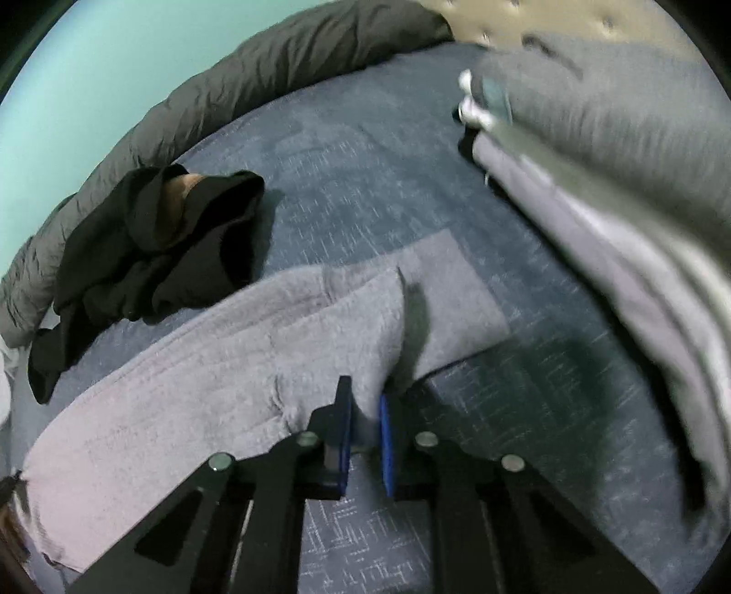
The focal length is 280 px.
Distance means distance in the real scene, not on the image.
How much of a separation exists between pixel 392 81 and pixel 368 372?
487mm

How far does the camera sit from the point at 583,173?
0.090m

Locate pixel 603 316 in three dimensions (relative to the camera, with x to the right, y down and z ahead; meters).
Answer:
(0.141, 0.001, 0.123)

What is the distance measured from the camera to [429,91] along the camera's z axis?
308 mm

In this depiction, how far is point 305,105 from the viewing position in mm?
401

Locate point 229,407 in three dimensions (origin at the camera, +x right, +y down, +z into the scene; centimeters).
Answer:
(-8.7, 5.9, 15.8)

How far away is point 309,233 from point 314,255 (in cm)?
2.7

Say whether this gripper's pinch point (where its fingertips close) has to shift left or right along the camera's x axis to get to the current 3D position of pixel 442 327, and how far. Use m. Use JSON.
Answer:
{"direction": "right", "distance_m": 0.040}

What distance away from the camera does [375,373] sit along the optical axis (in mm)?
126

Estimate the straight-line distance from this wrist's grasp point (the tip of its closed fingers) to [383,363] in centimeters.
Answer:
1.6

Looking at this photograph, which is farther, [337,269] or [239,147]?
[239,147]

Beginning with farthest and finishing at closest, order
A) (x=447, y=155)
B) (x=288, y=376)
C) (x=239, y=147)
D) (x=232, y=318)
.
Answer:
(x=239, y=147), (x=447, y=155), (x=232, y=318), (x=288, y=376)

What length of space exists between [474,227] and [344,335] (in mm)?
118

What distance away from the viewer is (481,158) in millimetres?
183

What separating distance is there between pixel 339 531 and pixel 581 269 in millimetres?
194

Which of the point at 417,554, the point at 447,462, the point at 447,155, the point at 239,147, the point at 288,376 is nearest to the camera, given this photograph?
the point at 447,462

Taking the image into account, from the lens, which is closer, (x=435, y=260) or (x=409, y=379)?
(x=409, y=379)

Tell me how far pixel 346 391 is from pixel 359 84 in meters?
0.529

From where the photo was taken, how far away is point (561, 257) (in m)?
0.151

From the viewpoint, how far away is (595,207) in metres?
0.095

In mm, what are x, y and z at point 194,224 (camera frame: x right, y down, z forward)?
(-145, -77, 199)

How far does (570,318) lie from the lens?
131 millimetres

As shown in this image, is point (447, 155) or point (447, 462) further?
point (447, 155)

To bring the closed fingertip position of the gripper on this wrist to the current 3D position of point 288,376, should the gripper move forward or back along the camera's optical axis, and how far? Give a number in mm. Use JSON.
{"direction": "forward", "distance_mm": 25}

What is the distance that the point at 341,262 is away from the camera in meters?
0.200

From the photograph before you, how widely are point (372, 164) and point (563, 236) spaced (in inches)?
7.67

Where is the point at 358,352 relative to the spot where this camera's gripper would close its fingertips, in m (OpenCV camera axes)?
(-0.005, -0.018, 0.013)
